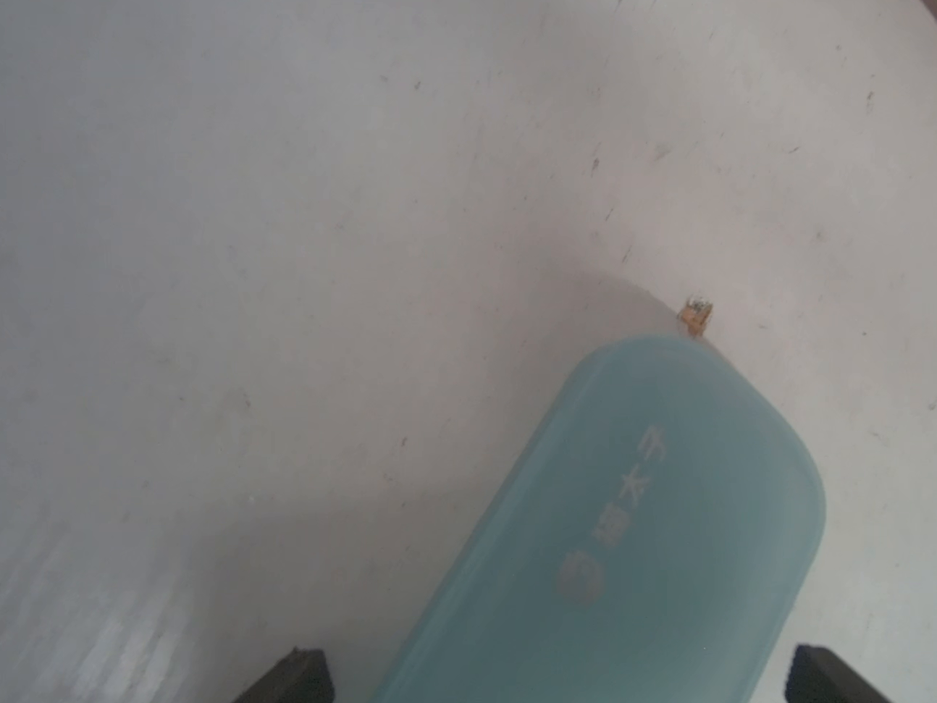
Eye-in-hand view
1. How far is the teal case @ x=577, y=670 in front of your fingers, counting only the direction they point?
0.4 inches
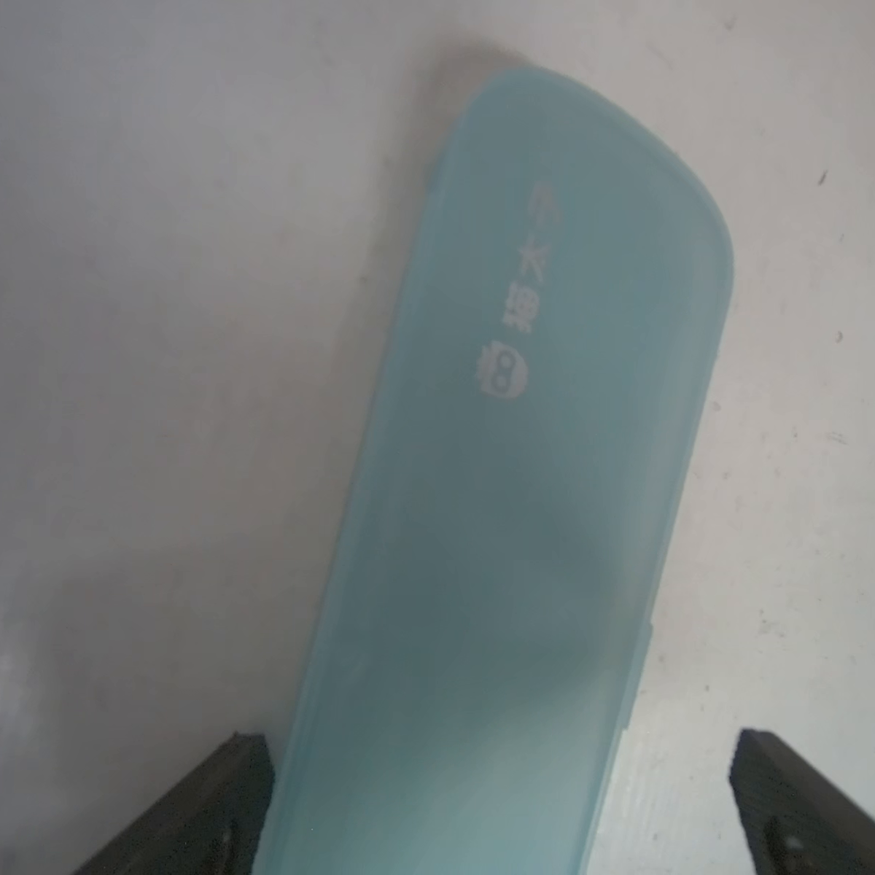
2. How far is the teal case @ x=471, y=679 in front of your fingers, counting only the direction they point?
0.7 inches
